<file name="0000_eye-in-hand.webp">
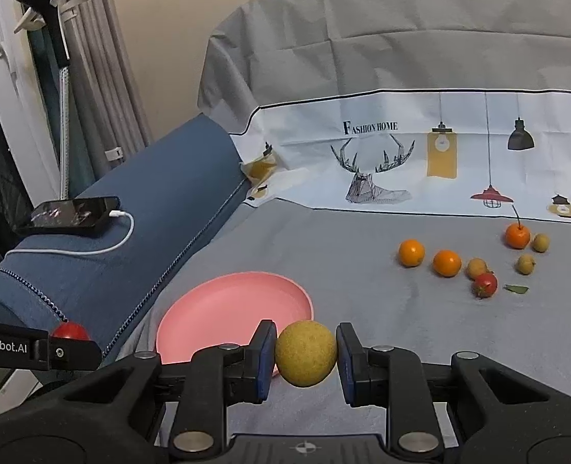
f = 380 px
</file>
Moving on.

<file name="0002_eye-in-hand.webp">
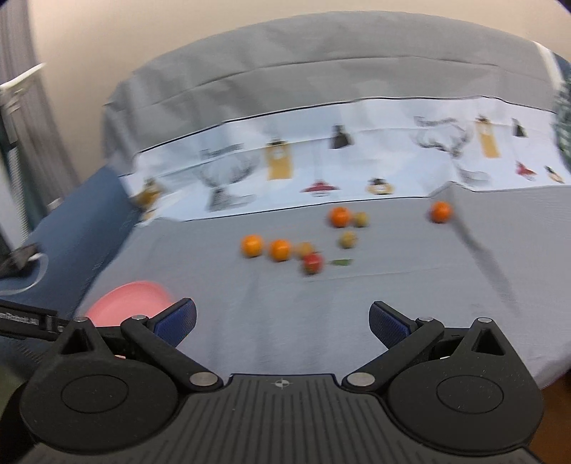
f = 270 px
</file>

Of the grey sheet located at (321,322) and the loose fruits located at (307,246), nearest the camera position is the grey sheet.
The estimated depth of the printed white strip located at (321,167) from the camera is 662 millimeters.
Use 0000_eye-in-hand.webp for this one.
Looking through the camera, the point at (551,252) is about 472 millimeters away.
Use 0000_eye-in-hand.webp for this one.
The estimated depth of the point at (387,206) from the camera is 674 millimeters.
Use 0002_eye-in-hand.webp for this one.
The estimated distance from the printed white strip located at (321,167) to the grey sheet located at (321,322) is 433 millimeters.
